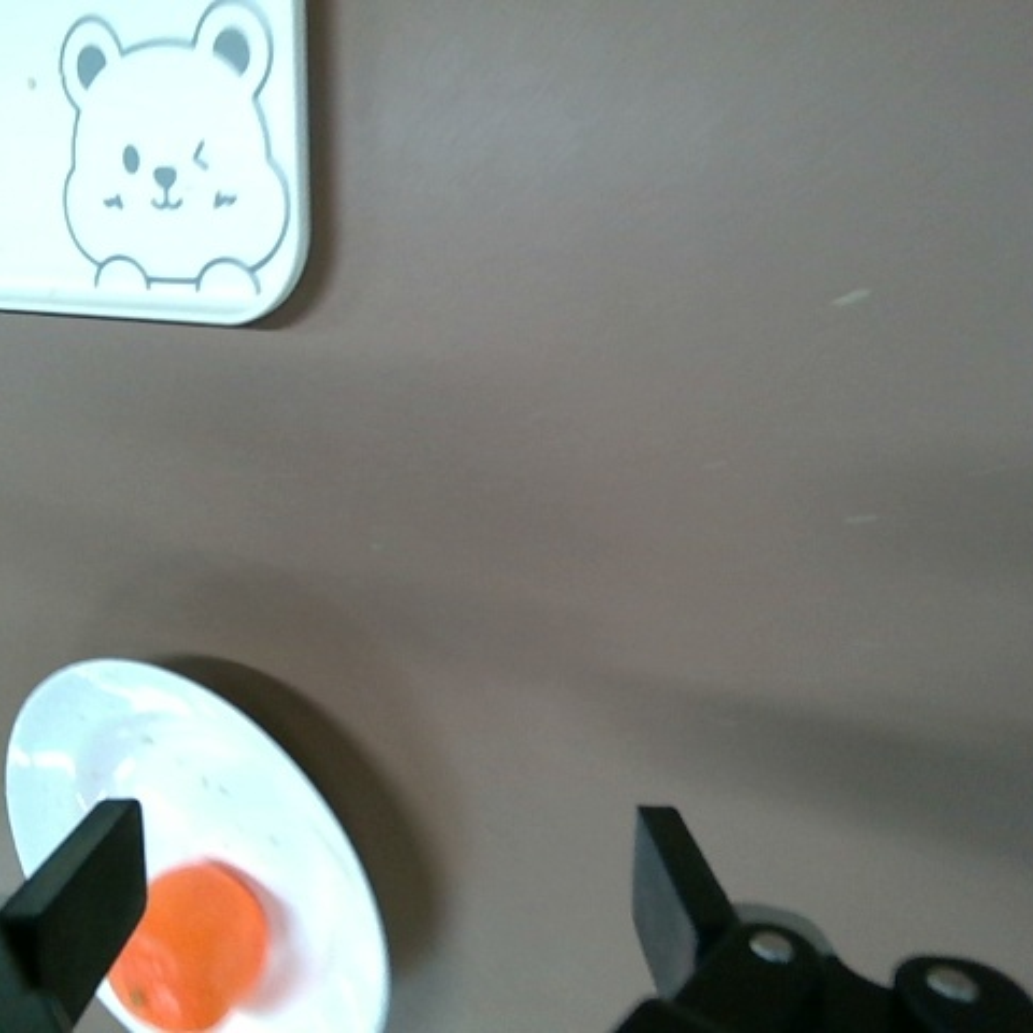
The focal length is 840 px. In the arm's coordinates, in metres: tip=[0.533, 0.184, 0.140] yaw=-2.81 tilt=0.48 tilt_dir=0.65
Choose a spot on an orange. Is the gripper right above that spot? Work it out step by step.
Orange: at (190, 963)
Going straight down, the gripper lands at: (600, 595)
Error right in the picture ≈ -0.164 m
Error up in the picture ≈ -0.181 m
Picture right, in the arm's axes = (cos(yaw), sin(yaw)) = (cos(-2.81), sin(-2.81)) = (-0.946, -0.326)
Picture up, in the arm's axes = (-sin(yaw), cos(yaw)) = (0.326, -0.946)
Move = error right × picture right + error up × picture up = -0.164 × (-0.946, -0.326) + (-0.181) × (0.326, -0.946) = (0.096, 0.225) m
Target = tip + move = (0.533, 0.184) + (0.096, 0.225) = (0.629, 0.409) m
Length of the move = √(0.096² + 0.225²) = 0.245 m
Lined up (within 0.02 m)? 0.245 ≥ 0.02, so no
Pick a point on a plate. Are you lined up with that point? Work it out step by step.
Plate: at (108, 730)
Going straight down, the gripper lands at: (600, 595)
Error right in the picture ≈ -0.241 m
Error up in the picture ≈ -0.103 m
Picture right, in the arm's axes = (cos(yaw), sin(yaw)) = (cos(-2.81), sin(-2.81)) = (-0.946, -0.326)
Picture up, in the arm's axes = (-sin(yaw), cos(yaw)) = (0.326, -0.946)
Move = error right × picture right + error up × picture up = -0.241 × (-0.946, -0.326) + (-0.103) × (0.326, -0.946) = (0.194, 0.176) m
Target = tip + move = (0.533, 0.184) + (0.194, 0.176) = (0.727, 0.360) m
Length of the move = √(0.194² + 0.176²) = 0.262 m
Lined up (within 0.02 m)? 0.262 ≥ 0.02, so no
